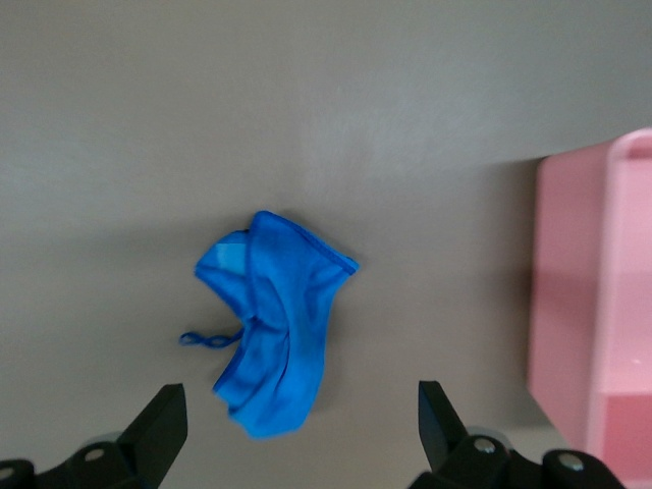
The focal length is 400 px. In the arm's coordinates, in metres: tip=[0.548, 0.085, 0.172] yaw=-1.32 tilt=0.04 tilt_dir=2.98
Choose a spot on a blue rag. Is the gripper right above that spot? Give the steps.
Blue rag: pixel (279, 277)
Spot straight below the gripper: (316, 289)
Error right in the image ≈ -0.027 m
Error up in the image ≈ 0.015 m
Image right, in the arm's axes = (cos(yaw), sin(yaw)) = (cos(-1.32), sin(-1.32)) = (0.248, -0.969)
Image up, in the arm's axes = (-sin(yaw), cos(yaw)) = (0.969, 0.248)
Move = error right × image right + error up × image up = -0.027 × (0.248, -0.969) + 0.015 × (0.969, 0.248) = (0.008, 0.030) m
Target = tip + move = (0.548, 0.085) + (0.008, 0.030) = (0.556, 0.115) m
Length of the move = √(0.008² + 0.030²) = 0.031 m
Lined up (within 0.02 m)? 0.031 ≥ 0.02, so no
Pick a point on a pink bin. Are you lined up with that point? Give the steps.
Pink bin: pixel (592, 300)
Spot straight below the gripper: (316, 289)
Error right in the image ≈ 0.184 m
Error up in the image ≈ 0.008 m, after correcting for the viewing angle (in raw pixels, the point is below the landing spot)
Image right, in the arm's axes = (cos(yaw), sin(yaw)) = (cos(-1.32), sin(-1.32)) = (0.248, -0.969)
Image up, in the arm's axes = (-sin(yaw), cos(yaw)) = (0.969, 0.248)
Move = error right × image right + error up × image up = 0.184 × (0.248, -0.969) + 0.008 × (0.969, 0.248) = (0.053, -0.176) m
Target = tip + move = (0.548, 0.085) + (0.053, -0.176) = (0.601, -0.091) m
Length of the move = √(0.053² + (-0.176)²) = 0.184 m
Lined up (within 0.02 m)? 0.184 ≥ 0.02, so no
